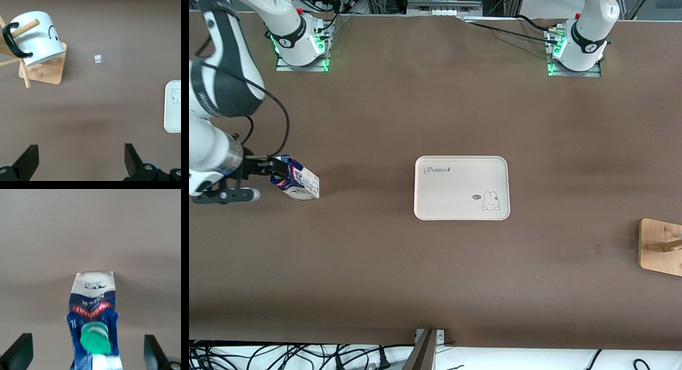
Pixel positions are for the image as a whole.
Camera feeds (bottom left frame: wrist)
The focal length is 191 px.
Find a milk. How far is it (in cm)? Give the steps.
Pixel: (93, 319)
Edge pixels: (68, 326), (116, 322)
Size in pixels = √((116 - 68)² + (326 - 322)²) = 48 px
True size ≈ 5.9 cm
Distance = focal length × true size / size in pixels = 191 × 5.9 / 48 = 23.5 cm
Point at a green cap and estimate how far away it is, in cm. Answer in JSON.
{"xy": [94, 341], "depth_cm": 21.2}
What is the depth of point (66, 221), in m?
0.36
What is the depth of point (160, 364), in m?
0.11
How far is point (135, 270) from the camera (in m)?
0.38
